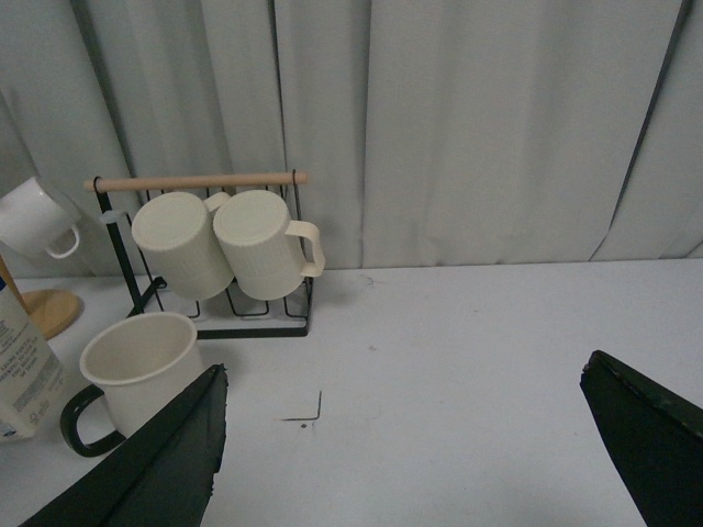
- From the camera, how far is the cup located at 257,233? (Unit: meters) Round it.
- 0.42 m.
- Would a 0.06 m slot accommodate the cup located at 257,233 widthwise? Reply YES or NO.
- NO
